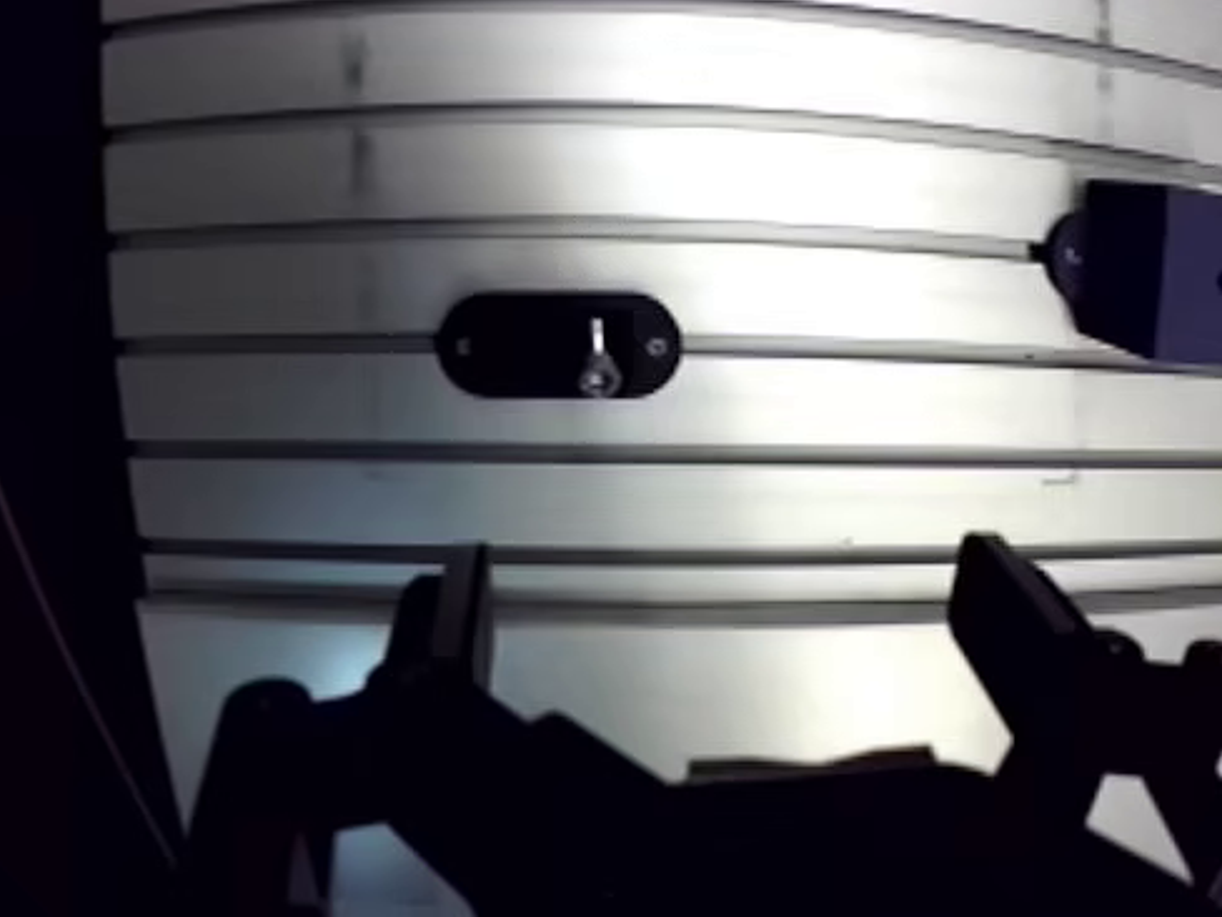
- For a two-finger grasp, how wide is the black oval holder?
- That'd be about 4.6 centimetres.
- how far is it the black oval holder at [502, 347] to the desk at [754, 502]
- My estimate is 13.7 centimetres.
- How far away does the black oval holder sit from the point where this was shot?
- I'd say 40.3 centimetres.
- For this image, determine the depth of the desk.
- About 43.8 centimetres from the camera.
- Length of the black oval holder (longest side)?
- I'd put the black oval holder at 10.6 centimetres.
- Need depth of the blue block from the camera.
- Roughly 33.7 centimetres.
